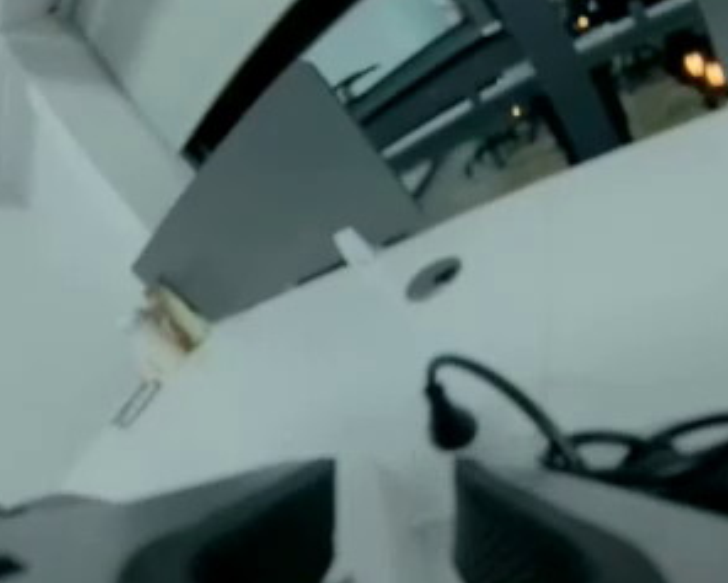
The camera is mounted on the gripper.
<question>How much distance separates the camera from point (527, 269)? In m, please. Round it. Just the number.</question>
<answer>0.27</answer>
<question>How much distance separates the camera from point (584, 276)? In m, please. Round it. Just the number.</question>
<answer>0.22</answer>
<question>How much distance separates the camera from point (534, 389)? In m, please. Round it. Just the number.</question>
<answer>0.19</answer>
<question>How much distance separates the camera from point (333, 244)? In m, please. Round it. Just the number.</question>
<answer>0.52</answer>
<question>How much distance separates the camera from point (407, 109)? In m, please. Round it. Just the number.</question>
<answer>0.69</answer>
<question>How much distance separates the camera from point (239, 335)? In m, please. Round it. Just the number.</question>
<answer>0.68</answer>
